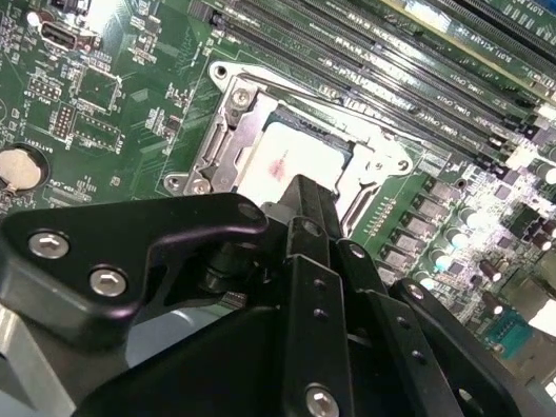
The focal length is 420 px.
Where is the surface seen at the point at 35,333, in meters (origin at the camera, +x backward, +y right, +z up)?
(-0.068, -0.040, -0.021)

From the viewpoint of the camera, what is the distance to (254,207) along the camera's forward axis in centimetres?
11.8

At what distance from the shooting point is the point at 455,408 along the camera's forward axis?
75 millimetres

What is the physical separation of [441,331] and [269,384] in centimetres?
5.6

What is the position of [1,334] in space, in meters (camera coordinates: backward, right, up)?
(-0.072, -0.048, -0.022)

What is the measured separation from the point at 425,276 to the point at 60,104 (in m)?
0.199

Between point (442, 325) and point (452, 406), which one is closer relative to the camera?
point (452, 406)

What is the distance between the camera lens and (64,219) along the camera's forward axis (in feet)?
0.259

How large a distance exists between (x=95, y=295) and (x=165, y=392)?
19 mm

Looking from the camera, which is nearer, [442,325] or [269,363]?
[269,363]

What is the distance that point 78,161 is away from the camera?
197 mm

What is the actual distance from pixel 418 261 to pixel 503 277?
0.051 meters

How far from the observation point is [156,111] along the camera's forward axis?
0.619ft

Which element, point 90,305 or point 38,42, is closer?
point 90,305

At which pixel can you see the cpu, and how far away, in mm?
(286, 158), 191 mm

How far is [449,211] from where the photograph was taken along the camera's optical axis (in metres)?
0.211

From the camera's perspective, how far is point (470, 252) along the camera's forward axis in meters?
0.222

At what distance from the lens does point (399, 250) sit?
21.6 centimetres
